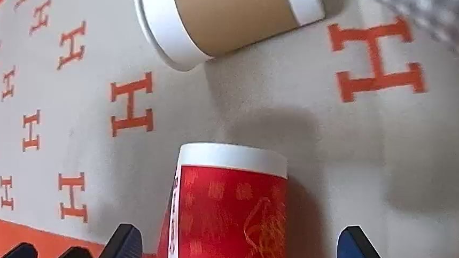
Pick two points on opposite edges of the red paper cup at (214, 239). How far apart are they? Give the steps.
Physical size ≈ 5.6 cm
Edge pixels: (160, 239), (284, 239)
Apparent size = 284 - 160 = 124 px
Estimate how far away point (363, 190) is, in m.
0.160
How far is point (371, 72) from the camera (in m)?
0.161
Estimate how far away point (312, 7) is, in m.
0.145
